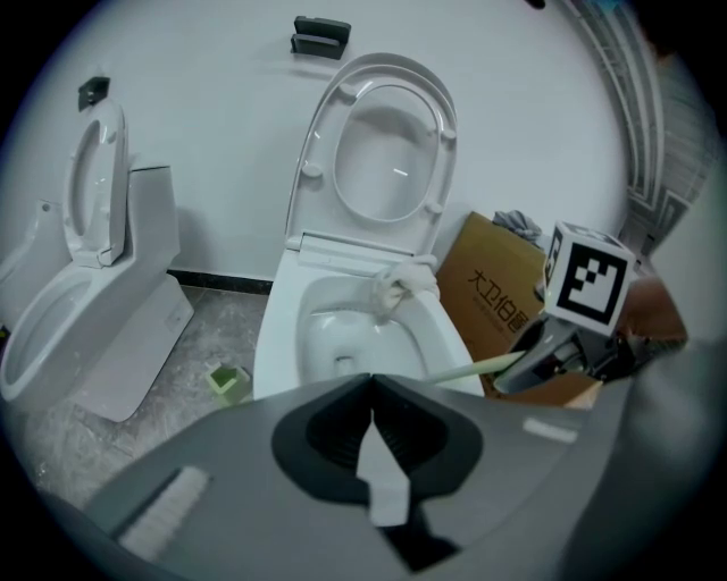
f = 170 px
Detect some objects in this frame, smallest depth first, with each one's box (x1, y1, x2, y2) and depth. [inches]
1. green plastic holder: [206, 364, 252, 406]; 14.7 in
2. white toilet: [253, 53, 471, 398]; 15.9 in
3. brown cardboard box: [437, 212, 594, 405]; 23.5 in

